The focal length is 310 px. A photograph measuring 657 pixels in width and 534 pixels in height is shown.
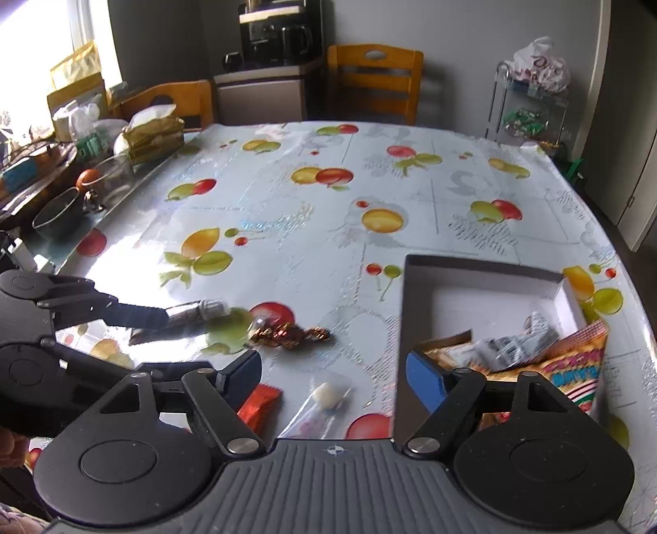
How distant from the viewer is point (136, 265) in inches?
14.24

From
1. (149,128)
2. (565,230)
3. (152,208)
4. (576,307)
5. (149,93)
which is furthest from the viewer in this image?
(149,93)

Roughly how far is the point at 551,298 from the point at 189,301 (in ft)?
1.364

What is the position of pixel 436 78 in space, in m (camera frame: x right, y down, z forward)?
(0.481, -0.968, 1.163)

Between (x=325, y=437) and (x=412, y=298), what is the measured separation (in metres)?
0.159

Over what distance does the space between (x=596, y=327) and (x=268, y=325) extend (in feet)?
0.922

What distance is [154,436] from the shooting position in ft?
0.164

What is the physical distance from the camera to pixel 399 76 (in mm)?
1123

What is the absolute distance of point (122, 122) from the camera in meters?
0.624

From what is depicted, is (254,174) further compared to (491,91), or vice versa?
(491,91)

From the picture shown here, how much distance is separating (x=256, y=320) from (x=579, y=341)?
275 mm

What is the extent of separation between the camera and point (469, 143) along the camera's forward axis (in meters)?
0.577

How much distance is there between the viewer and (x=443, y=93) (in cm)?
121.0

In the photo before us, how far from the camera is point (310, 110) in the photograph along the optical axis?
3.828ft

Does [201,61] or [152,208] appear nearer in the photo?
[152,208]

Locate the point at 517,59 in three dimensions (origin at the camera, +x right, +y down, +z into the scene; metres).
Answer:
(0.779, -0.951, 0.868)

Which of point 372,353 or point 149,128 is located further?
point 149,128

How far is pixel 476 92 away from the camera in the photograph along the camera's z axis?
3.780ft

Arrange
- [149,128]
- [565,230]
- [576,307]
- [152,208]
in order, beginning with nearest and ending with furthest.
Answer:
1. [576,307]
2. [565,230]
3. [152,208]
4. [149,128]

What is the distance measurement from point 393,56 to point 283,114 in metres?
0.562

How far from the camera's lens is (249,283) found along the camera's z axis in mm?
332

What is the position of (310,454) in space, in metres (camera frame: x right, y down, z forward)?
(-0.005, 0.033, 0.053)

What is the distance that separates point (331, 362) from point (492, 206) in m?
0.344
